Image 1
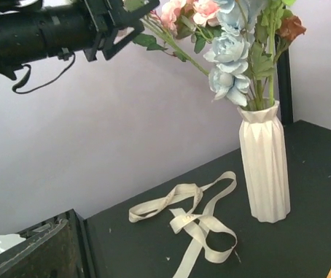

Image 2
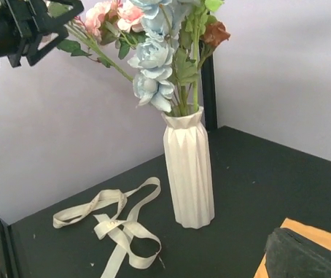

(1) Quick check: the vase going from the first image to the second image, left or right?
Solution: Left.
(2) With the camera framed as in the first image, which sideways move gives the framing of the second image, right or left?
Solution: Right.
